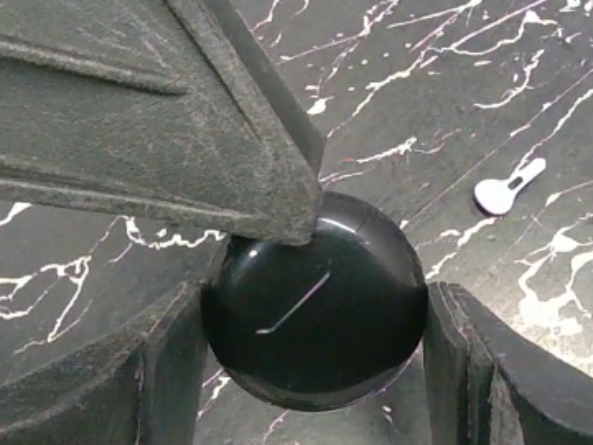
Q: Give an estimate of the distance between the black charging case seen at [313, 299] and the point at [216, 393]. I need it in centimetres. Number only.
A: 15.7
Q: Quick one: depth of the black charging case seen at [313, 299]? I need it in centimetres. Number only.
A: 13.3
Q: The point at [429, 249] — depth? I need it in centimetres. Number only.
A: 27.0
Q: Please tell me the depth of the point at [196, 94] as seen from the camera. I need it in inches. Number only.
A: 4.7
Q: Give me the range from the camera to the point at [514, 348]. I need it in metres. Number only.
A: 0.097
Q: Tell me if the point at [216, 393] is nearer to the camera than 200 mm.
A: no
